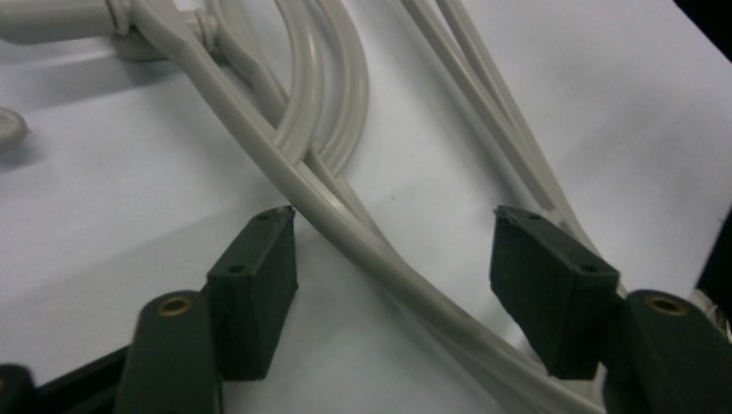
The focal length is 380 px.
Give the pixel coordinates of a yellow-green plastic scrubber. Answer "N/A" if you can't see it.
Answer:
N/A
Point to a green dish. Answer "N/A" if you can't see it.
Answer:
N/A
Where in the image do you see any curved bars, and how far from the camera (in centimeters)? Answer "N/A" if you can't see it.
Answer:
(346, 214), 9.2 centimetres
